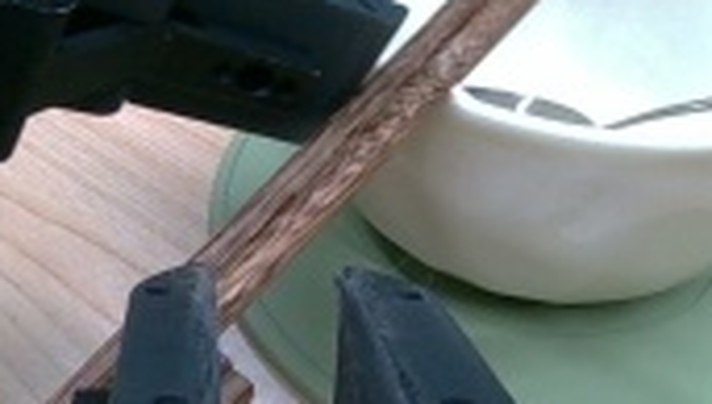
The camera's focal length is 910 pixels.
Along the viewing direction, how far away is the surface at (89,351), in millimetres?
195 millimetres
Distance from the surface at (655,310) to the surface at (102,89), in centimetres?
15.6 centimetres
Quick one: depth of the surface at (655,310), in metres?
0.213 metres
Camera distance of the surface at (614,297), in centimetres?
19.7 centimetres
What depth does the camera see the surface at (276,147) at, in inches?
9.8 inches
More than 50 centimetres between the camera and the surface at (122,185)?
No
